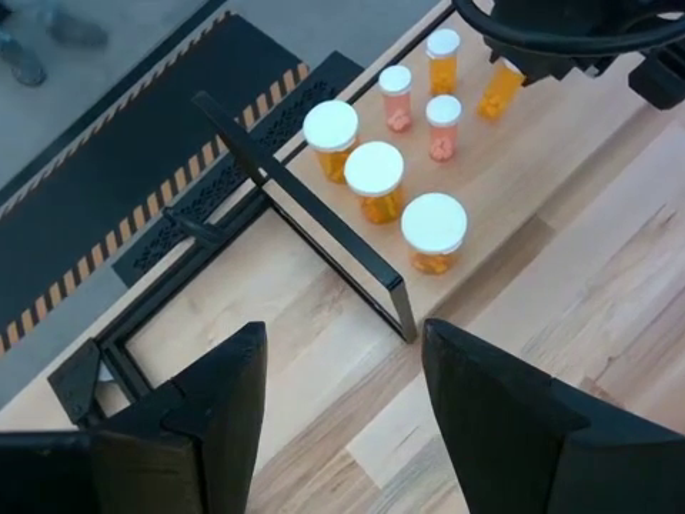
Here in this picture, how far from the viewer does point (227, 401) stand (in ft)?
0.225

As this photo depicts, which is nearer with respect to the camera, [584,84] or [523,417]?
[523,417]

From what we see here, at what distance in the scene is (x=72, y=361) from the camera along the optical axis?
1.450 ft

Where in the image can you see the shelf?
(311,234)

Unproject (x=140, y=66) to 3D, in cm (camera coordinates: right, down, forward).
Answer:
(-79.9, -75.4, 175.9)

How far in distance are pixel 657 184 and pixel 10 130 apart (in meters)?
2.171

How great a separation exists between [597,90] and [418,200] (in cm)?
21.4

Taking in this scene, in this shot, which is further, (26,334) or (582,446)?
(26,334)

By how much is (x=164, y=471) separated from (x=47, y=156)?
2.029m

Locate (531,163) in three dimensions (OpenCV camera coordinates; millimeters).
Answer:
(160, -80, 411)

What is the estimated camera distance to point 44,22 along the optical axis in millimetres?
1967

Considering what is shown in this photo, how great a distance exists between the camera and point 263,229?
0.482m

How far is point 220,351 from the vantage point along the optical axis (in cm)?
8.5

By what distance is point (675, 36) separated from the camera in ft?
0.859

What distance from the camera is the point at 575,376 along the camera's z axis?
1.282 ft

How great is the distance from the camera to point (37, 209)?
1606mm

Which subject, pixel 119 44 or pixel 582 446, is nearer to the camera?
pixel 582 446

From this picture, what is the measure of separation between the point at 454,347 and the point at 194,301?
0.415 meters
